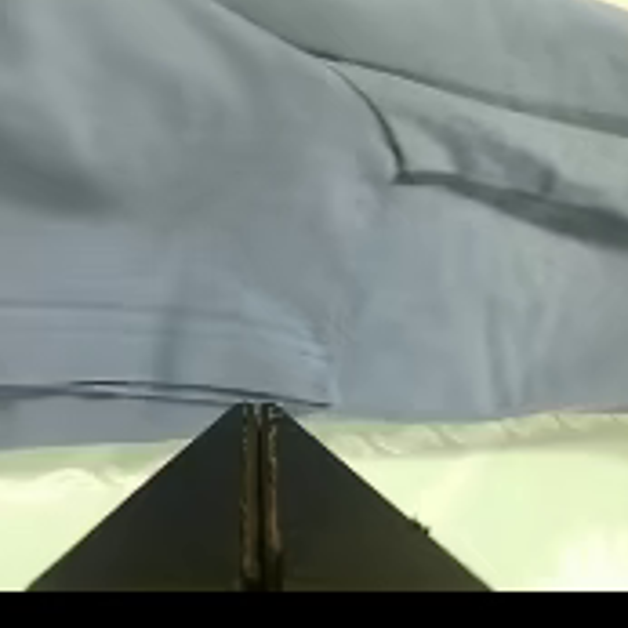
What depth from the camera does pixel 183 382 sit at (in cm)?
28.3

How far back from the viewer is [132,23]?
264 mm

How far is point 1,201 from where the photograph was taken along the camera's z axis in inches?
9.63

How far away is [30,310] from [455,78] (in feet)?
0.64

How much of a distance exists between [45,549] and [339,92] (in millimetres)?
184

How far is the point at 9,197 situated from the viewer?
246 mm

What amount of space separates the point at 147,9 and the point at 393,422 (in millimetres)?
174

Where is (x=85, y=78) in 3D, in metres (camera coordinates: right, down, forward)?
(-0.068, -0.071, 0.256)

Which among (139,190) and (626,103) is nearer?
(139,190)

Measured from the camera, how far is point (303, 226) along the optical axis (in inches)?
12.10

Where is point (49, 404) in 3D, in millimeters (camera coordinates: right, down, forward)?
(-79, 27, 257)

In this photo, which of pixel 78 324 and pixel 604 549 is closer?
pixel 78 324

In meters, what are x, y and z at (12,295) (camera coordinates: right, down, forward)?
(-0.087, -0.005, 0.248)

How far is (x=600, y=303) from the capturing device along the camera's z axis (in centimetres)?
40.5

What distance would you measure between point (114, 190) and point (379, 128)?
110 millimetres

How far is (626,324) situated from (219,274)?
0.718ft

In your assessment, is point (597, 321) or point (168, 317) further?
point (597, 321)

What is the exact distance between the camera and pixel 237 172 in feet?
0.95

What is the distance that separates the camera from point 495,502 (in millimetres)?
373

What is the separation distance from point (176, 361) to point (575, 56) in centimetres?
23.1

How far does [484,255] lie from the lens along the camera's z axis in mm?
363
